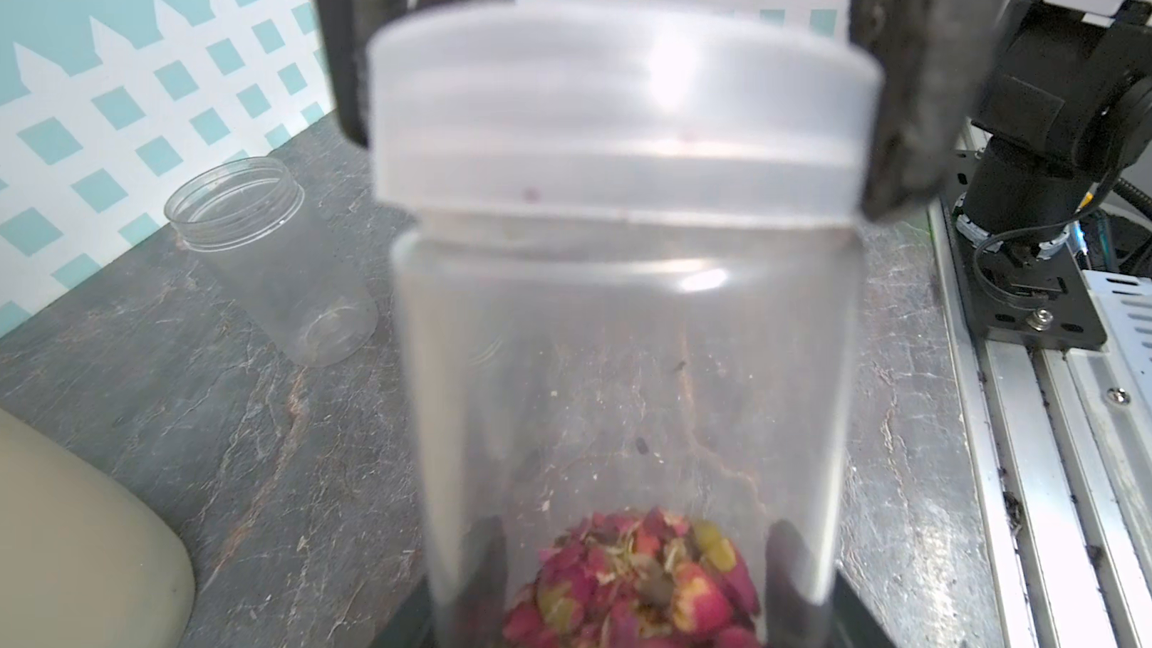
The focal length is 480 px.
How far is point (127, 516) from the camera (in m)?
0.196
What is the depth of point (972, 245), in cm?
33.0
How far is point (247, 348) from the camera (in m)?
0.349
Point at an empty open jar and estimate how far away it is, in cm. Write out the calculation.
Position in the image: (276, 258)
Edges: (237, 296), (323, 221)
Size in pixels = √((323 - 237)² + (296 - 221)²) = 114 px
Actual size ≈ 6.5 cm
Depth = focal length · actual size / size in pixels = 480 · 6.5 / 114 = 27.4 cm
